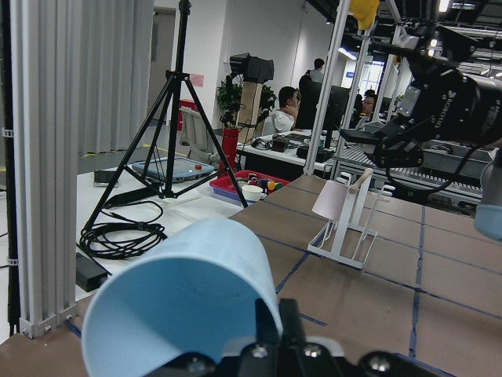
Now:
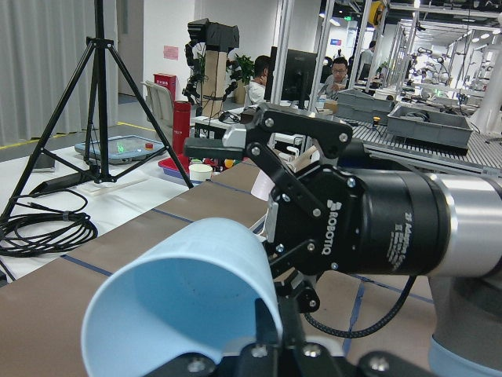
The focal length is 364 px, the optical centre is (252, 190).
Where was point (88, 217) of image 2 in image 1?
[162, 228]
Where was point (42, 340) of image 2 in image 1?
hidden
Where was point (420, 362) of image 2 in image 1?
[478, 359]
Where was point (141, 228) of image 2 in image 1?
hidden
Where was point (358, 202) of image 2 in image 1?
moved
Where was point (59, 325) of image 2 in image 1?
hidden
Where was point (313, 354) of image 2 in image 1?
on the gripper
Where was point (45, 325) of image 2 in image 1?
hidden
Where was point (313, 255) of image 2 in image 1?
moved
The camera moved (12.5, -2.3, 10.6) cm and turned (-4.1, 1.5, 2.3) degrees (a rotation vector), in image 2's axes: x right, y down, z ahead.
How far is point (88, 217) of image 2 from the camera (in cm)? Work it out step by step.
Match in image 1: (162, 228)
Lens distortion: small
Corrected for the turn = (162, 228) rotated by (4.1, -1.5, -2.3) degrees = (153, 206)
Disparity in x = 153 - 88 = 65 px
Pixels from centre = 153 - 252 = -99 px
Depth = (focal length * move right - pixels from centre * move ahead) / disparity = (364 * 12.5 - (-99) * 10.6) / 65 = (4550 - (-1049.4)) / 65 = 5599.4 / 65 = 86.1 cm
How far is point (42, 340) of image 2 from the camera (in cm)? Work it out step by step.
Match in image 1: hidden, so can't triangulate
Estimated depth ~ 45.1 cm
